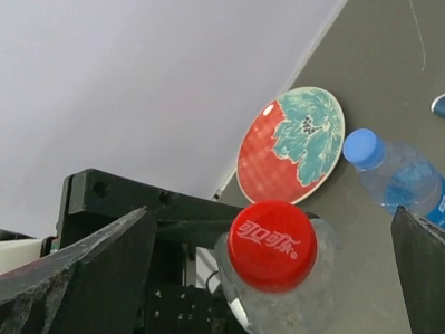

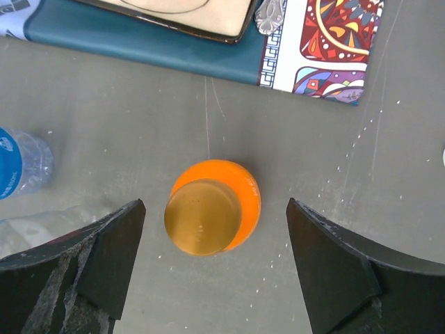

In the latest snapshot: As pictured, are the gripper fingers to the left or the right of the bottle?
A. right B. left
A. right
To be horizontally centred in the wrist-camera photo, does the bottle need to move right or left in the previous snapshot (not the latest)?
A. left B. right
A. left
